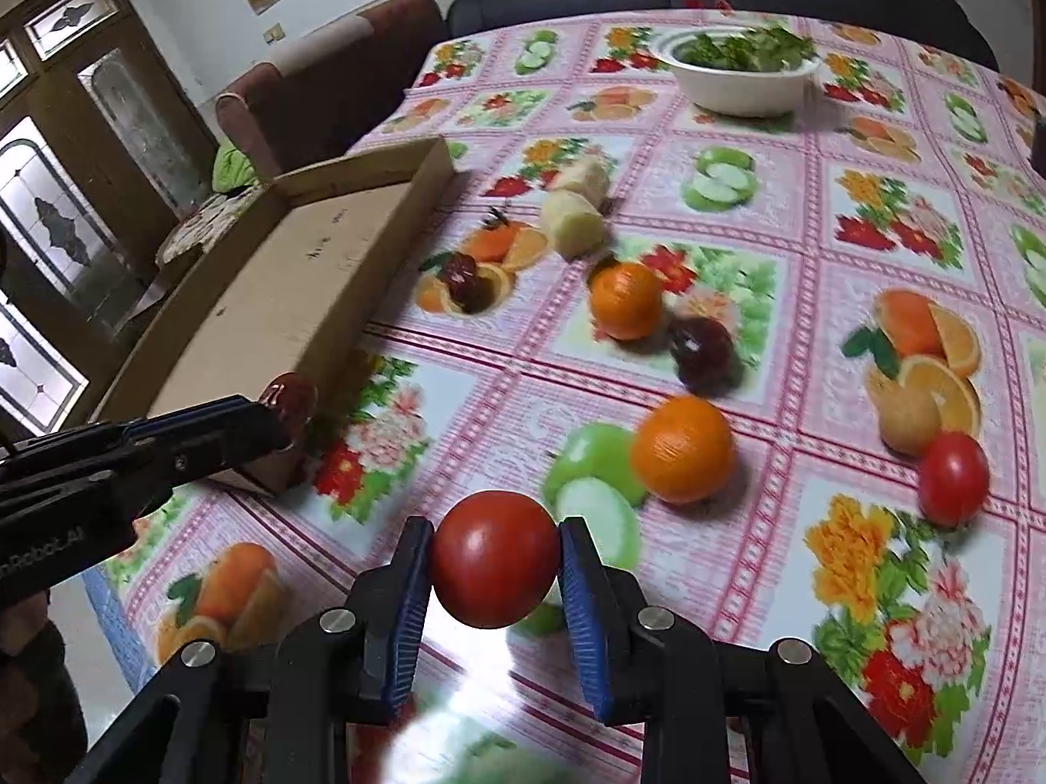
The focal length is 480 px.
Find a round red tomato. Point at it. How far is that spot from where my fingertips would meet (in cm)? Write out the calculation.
Where the fingertips would meet: at (496, 539), depth ~ 12.9 cm
Round red tomato: at (494, 547), depth ~ 10.3 cm
Forward = object depth - fingertip depth = 10.3 - 12.9 = -2.6 cm
Right of the fingertips ~ -0.1 cm
Down from the fingertips ~ -0.6 cm
Straight-line distance = sqrt(forward**2 + right**2 + down**2) = sqrt((-2.6)**2 + (-0.1)**2 + (-0.6)**2) = 2.7 cm
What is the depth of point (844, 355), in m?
0.165
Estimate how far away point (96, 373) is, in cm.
225.7
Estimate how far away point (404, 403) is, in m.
0.228
